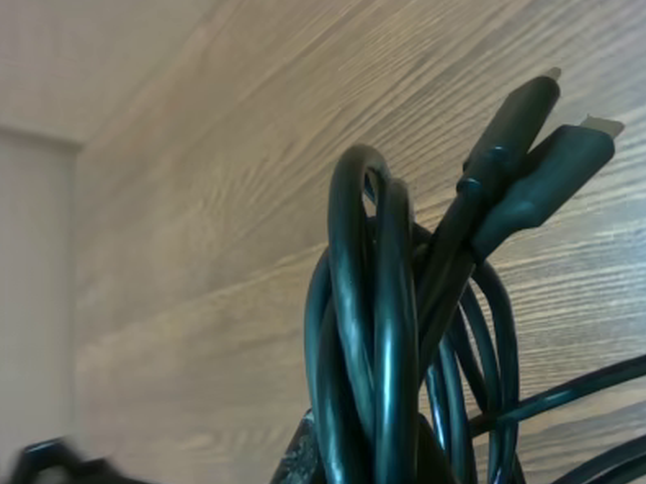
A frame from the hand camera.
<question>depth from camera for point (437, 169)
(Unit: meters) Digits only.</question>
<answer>0.415</answer>
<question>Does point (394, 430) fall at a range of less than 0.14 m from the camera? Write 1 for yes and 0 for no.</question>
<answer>1</answer>
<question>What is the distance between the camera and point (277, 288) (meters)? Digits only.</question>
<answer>0.558</answer>
